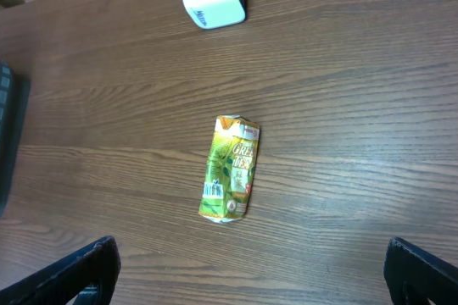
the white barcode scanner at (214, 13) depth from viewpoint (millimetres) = 427
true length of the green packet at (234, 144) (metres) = 0.133
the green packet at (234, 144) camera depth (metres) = 0.354
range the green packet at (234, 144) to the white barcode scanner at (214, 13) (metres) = 0.221
